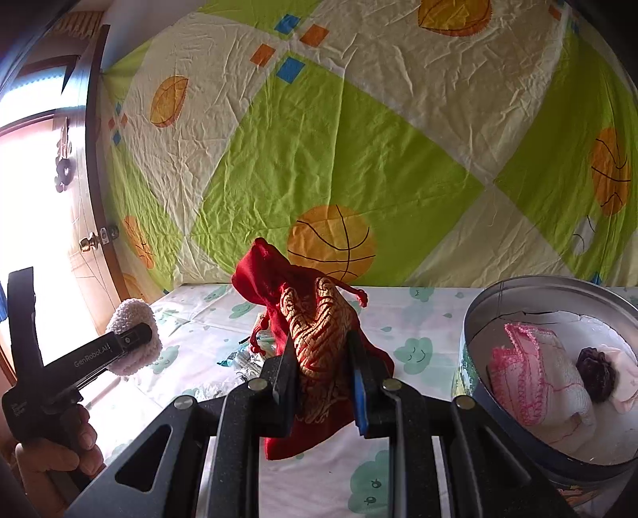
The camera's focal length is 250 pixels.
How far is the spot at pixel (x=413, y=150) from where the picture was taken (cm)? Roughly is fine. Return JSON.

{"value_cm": 28}

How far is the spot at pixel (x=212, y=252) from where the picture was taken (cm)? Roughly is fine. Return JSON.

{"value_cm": 48}

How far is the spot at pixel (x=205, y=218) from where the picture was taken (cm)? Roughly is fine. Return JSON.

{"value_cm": 44}

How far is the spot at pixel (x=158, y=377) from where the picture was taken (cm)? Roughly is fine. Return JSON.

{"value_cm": 26}

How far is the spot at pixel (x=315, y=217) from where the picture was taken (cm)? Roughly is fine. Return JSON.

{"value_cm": 37}

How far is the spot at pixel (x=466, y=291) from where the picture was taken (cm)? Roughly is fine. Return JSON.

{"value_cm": 35}

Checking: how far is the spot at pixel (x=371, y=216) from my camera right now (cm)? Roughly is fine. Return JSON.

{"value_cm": 34}

